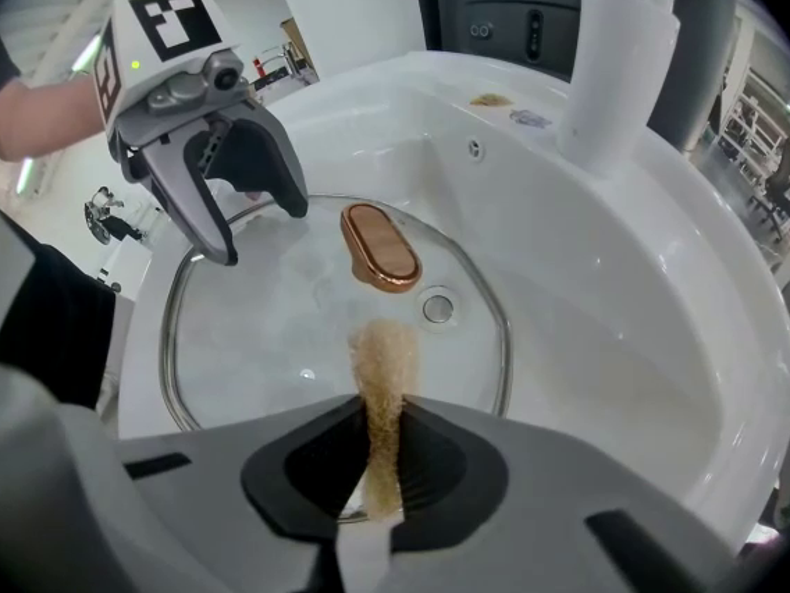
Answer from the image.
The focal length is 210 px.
The real-world width of the knob is close to 39 mm.
Looking at the lid and the knob, the one further back is the lid.
In camera coordinates, the thin tan sponge has a depth of 91 mm.
